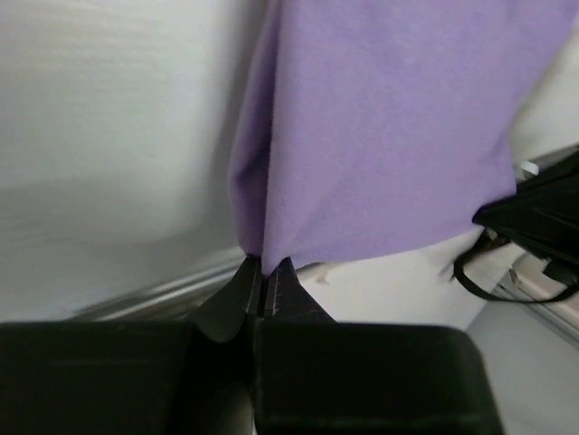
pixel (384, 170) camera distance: 7.3 in
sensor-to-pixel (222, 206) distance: 6.2 in
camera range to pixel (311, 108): 5.3 in
